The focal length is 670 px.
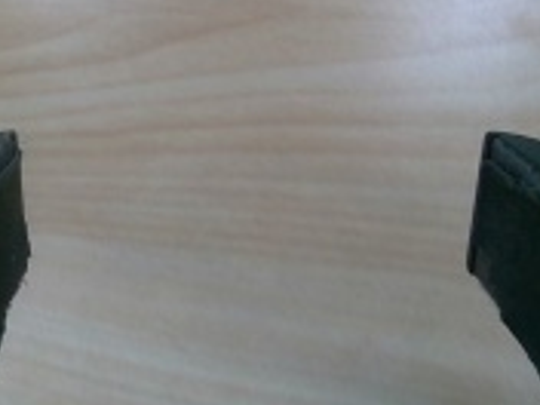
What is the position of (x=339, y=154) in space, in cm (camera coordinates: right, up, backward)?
(1.6, 1.2, -16.5)

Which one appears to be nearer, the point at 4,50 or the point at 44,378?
the point at 44,378

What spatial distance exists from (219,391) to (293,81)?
87mm

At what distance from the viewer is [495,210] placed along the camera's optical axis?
0.10 m

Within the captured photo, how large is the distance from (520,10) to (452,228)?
80 millimetres

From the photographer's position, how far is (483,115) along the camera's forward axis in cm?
16.9

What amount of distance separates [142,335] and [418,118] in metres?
0.09

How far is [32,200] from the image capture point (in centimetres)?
16.5

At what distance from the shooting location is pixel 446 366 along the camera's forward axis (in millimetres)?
132

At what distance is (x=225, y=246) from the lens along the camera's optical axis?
152mm

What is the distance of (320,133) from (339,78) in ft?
0.07

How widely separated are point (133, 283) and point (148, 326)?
1.2cm

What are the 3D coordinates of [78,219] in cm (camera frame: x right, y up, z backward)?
(-4.7, -0.4, -16.0)

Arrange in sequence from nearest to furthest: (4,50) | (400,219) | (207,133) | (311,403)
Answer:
(311,403) < (400,219) < (207,133) < (4,50)

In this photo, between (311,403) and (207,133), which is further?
(207,133)

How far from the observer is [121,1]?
8.43 inches

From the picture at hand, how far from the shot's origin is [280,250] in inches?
5.91

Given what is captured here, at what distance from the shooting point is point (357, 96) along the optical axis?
6.96 inches

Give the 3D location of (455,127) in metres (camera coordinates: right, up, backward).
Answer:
(0.045, 0.019, -0.167)

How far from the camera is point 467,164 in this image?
0.526ft

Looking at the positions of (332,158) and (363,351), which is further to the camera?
(332,158)

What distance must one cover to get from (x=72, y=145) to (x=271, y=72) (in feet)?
0.19

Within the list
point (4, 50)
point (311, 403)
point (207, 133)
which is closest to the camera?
point (311, 403)
